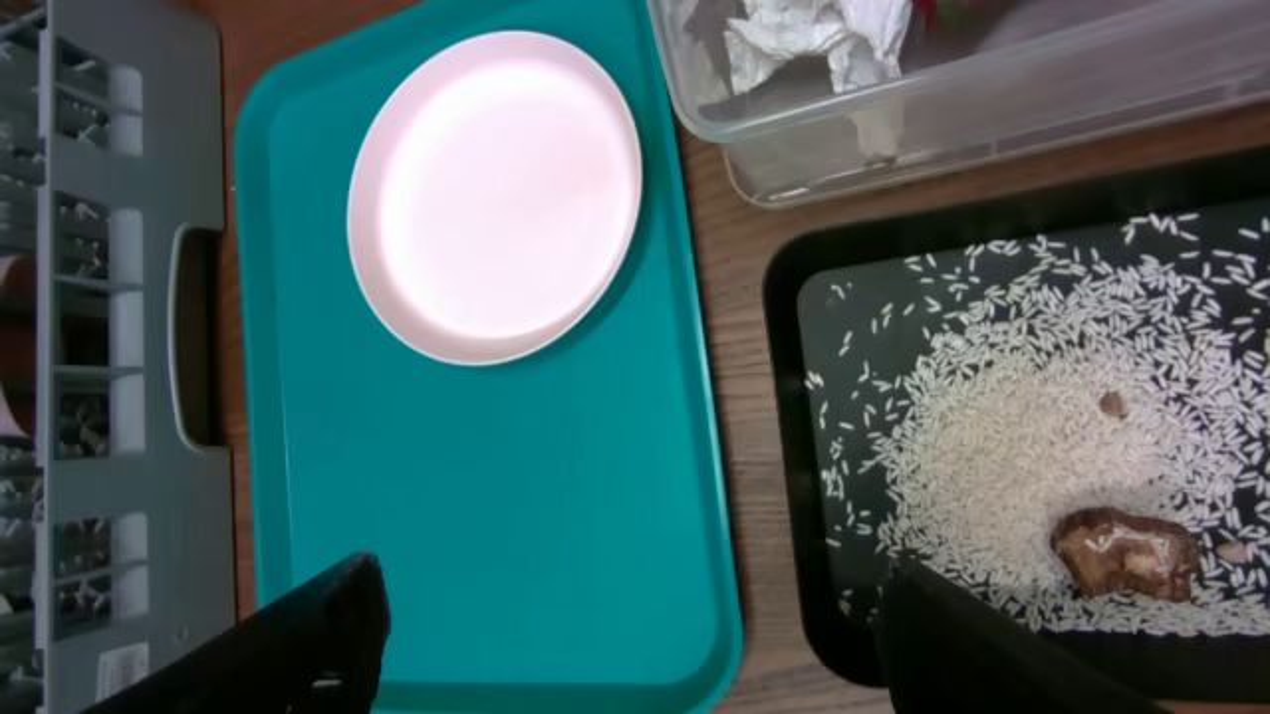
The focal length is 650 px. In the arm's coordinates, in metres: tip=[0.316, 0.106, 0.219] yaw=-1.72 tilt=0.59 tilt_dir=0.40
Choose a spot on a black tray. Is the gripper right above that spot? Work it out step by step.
Black tray: pixel (1179, 667)
Where the gripper would land: (785, 461)
Offset right in the picture ≈ 0.150 m
Offset up in the picture ≈ -0.075 m
Picture right, in the arm's axes = (cos(yaw), sin(yaw)) = (cos(-1.72), sin(-1.72)) = (-0.149, -0.989)
Picture up, in the arm's axes = (-sin(yaw), cos(yaw)) = (0.989, -0.149)
Move = offset right * picture right + offset up * picture up = 0.150 * (-0.149, -0.989) + (-0.075) * (0.989, -0.149) = (-0.097, -0.137) m
Goal = tip + move = (0.316, 0.106) + (-0.097, -0.137) = (0.219, -0.031) m
Length of the move = sqrt((-0.097)^2 + (-0.137)^2) = 0.168 m
Lined up (within 0.02 m)? 0.168 >= 0.02, so no
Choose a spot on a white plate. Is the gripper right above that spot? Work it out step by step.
White plate: pixel (497, 171)
Where the gripper would land: (785, 461)
Offset right in the picture ≈ -0.161 m
Offset up in the picture ≈ 0.158 m
Picture right, in the arm's axes = (cos(yaw), sin(yaw)) = (cos(-1.72), sin(-1.72)) = (-0.149, -0.989)
Picture up, in the arm's axes = (-sin(yaw), cos(yaw)) = (0.989, -0.149)
Move = offset right * picture right + offset up * picture up = -0.161 * (-0.149, -0.989) + 0.158 * (0.989, -0.149) = (0.180, 0.136) m
Goal = tip + move = (0.316, 0.106) + (0.180, 0.136) = (0.496, 0.242) m
Length of the move = sqrt(0.180^2 + 0.136^2) = 0.226 m
Lined up (within 0.02 m)? 0.226 >= 0.02, so no
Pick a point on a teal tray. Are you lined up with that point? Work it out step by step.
Teal tray: pixel (522, 475)
Where the gripper would land: (785, 461)
Offset right in the picture ≈ -0.142 m
Offset up in the picture ≈ -0.014 m
Picture right, in the arm's axes = (cos(yaw), sin(yaw)) = (cos(-1.72), sin(-1.72)) = (-0.149, -0.989)
Picture up, in the arm's axes = (-sin(yaw), cos(yaw)) = (0.989, -0.149)
Move = offset right * picture right + offset up * picture up = -0.142 * (-0.149, -0.989) + (-0.014) * (0.989, -0.149) = (0.007, 0.143) m
Goal = tip + move = (0.316, 0.106) + (0.007, 0.143) = (0.323, 0.249) m
Length of the move = sqrt(0.007^2 + 0.143^2) = 0.143 m
Lined up (within 0.02 m)? 0.143 >= 0.02, so no
